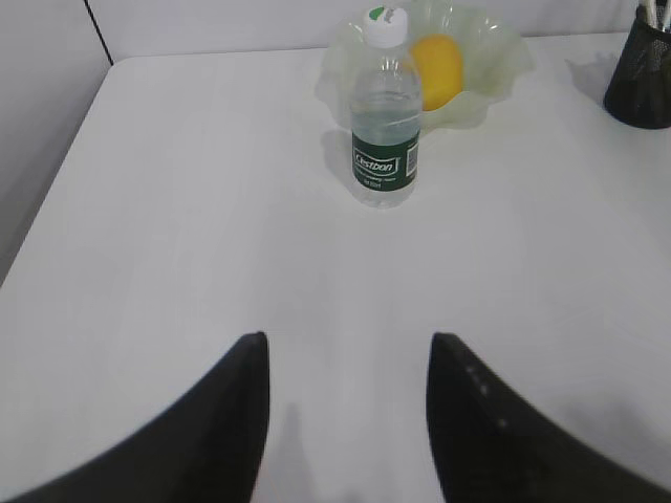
the surface at column 189, row 475 or the surface at column 34, row 241 nearer to camera
(A) the surface at column 34, row 241 (B) the surface at column 189, row 475
(B) the surface at column 189, row 475
Pick the nearer of the surface at column 165, row 201 and the surface at column 463, row 23.
(A) the surface at column 463, row 23 (B) the surface at column 165, row 201
(B) the surface at column 165, row 201
the camera and the surface at column 454, row 168 more than 8.2 inches apart?
(A) Yes (B) No
(A) Yes
What's the camera's distance to the surface at column 65, row 369?
(A) 93.9 inches (B) 15.1 inches (C) 27.8 inches (D) 51.1 inches
(B) 15.1 inches
